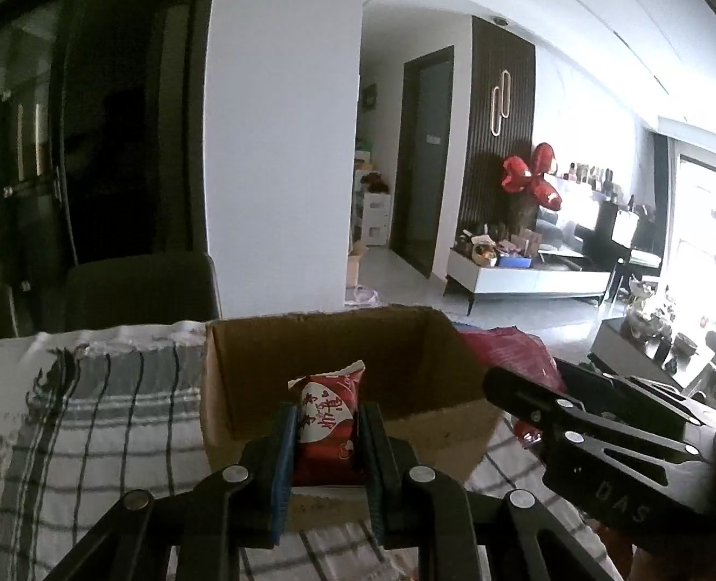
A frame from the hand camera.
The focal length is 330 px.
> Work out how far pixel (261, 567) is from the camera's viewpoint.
0.20 m
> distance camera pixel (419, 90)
2.90 m
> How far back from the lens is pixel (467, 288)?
2.34 m
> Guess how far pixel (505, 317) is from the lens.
2.41 m
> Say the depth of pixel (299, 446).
0.10 m
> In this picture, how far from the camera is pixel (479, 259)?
2.21 m
